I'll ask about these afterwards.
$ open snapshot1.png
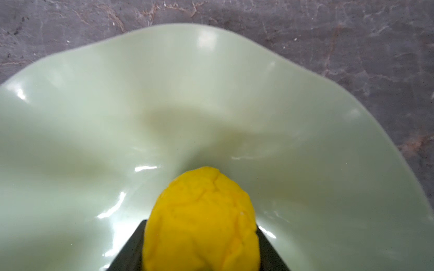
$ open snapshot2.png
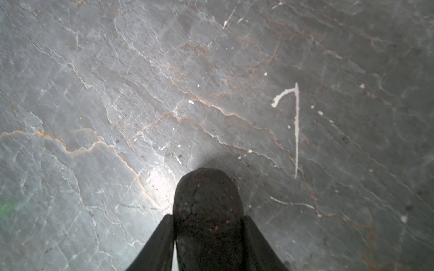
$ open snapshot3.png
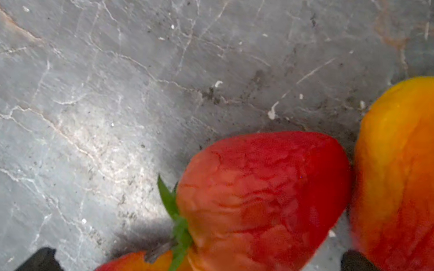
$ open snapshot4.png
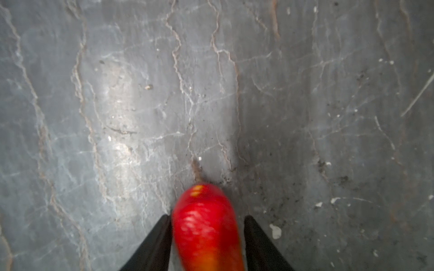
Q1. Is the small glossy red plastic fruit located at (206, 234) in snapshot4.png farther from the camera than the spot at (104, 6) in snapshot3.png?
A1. No

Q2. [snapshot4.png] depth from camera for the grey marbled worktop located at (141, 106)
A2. ~9.1 cm

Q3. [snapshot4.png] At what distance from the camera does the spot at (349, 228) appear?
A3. ~11.8 cm

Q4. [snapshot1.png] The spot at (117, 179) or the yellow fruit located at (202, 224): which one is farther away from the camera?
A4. The spot at (117, 179)

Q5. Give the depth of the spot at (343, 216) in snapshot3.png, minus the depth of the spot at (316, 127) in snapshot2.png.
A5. 3.2 cm

